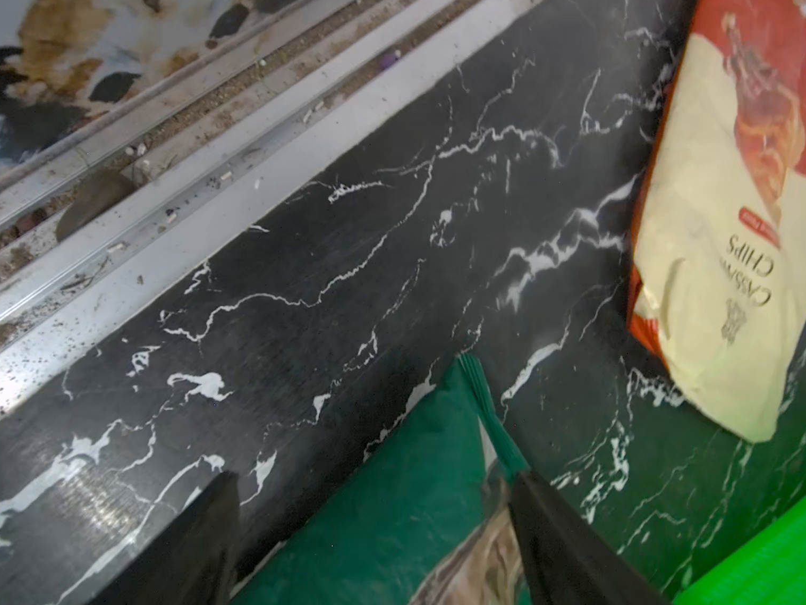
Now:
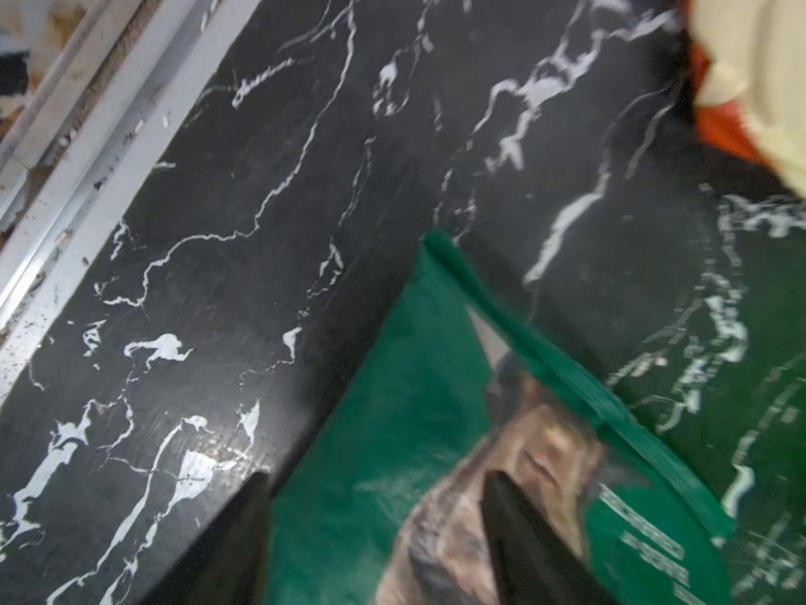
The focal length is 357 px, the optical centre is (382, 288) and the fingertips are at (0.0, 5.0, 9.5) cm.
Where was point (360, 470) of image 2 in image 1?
[381, 539]
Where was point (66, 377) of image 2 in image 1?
[100, 392]
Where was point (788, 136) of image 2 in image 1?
[675, 347]
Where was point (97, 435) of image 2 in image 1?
[111, 456]
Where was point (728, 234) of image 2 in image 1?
[630, 396]
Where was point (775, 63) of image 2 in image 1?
[675, 300]
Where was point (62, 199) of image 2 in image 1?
[136, 216]
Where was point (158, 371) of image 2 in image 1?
[193, 406]
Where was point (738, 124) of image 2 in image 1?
[651, 330]
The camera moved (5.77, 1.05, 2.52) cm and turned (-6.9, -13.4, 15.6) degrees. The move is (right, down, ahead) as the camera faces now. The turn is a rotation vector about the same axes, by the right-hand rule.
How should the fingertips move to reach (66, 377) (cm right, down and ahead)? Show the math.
In image 1: (100, 392)
Lens distortion: small
With the camera's turn undone = (100, 392) rotated by (6.9, 13.4, -15.6) degrees = (248, 387)
Disparity in x = 248 - 66 = 182 px
Pixels from centre = 248 - 382 = -134 px
Depth = (focal length * move right - pixels from centre * move ahead) / disparity = (357 * 5.77 - (-134) * 2.52) / 182 = (2059.89 - (-337.68)) / 182 = 2397.57 / 182 = 13.2 cm
Right of the camera ~ -11.7 cm
Down from the camera ~ 3.1 cm
Offset = (right, down, depth) - fingertips = (-11.7, 3.1, 13.2) - (0.0, 5.0, 9.5) = (-11.7, -1.9, 3.7) cm
Between the fingers? no
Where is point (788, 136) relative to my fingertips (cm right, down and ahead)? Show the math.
In image 1: (675, 347)
Lens distortion: small
With the camera's turn undone = (675, 347) rotated by (6.9, 13.4, -15.6) degrees = (852, 197)
Disparity in x = 852 - 788 = 64 px
Pixels from centre = 852 - 382 = 470 px
Depth = (focal length * move right - pixels from centre * move ahead) / disparity = (357 * 5.77 - 470 * 2.52) / 64 = (2059.89 - 1184.4) / 64 = 875.49 / 64 = 13.7 cm
Right of the camera ~ 15.7 cm
Down from the camera ~ -5.5 cm
Offset = (right, down, depth) - fingertips = (15.7, -5.5, 13.7) - (0.0, 5.0, 9.5) = (15.7, -10.5, 4.2) cm
Between the fingers? no
